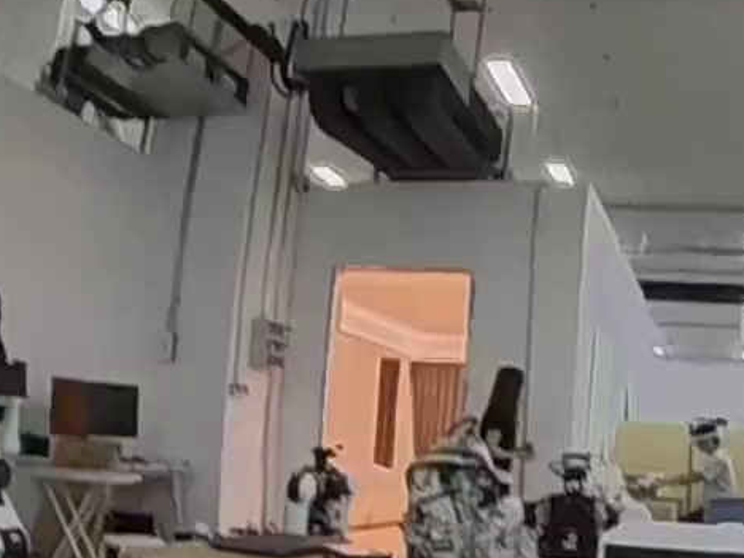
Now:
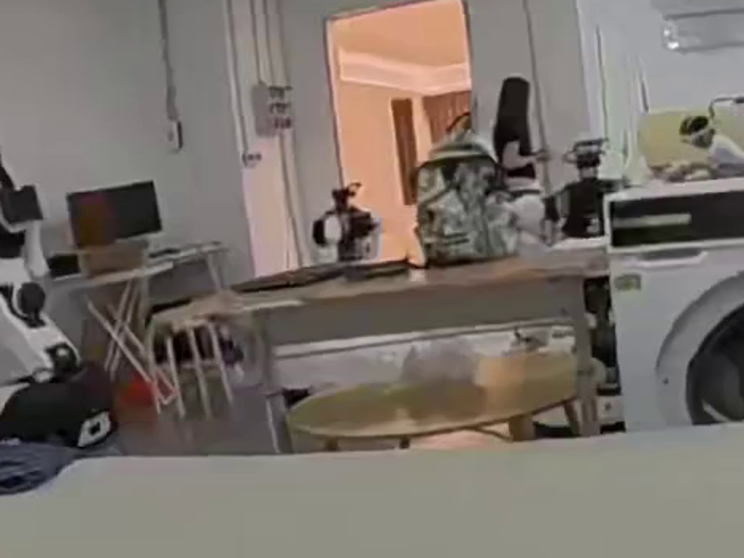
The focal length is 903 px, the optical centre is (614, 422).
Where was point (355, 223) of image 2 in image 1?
[330, 484]
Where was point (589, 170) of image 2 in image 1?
[573, 483]
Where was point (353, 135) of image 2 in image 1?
[341, 388]
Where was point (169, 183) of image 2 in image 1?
[153, 393]
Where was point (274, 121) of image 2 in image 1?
[268, 357]
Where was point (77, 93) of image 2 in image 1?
[85, 279]
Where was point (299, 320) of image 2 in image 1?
out of view
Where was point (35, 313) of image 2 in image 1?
out of view
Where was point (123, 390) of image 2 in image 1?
out of view
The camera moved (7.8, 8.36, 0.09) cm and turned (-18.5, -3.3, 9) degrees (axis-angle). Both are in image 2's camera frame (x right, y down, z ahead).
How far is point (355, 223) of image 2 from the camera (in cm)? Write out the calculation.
In image 1: (330, 484)
Lens distortion: too large to triangulate
Depth ~ 389.6 cm
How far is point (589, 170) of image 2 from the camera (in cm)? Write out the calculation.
In image 1: (573, 483)
Lens distortion: small
Corrected for the turn = (573, 483) rotated by (18.5, 3.3, -9) degrees = (612, 189)
Parallax in x = 612 - 589 = 23 px
Pixels from centre = 612 - 614 = -2 px
Depth = (focal length * move right - pixels from centre * move ahead) / parallax = (903 * 7.8 - (-2) * 0.09) / 23 = (7043.4 - (-0.18)) / 23 = 7043.58 / 23 = 306.2 cm
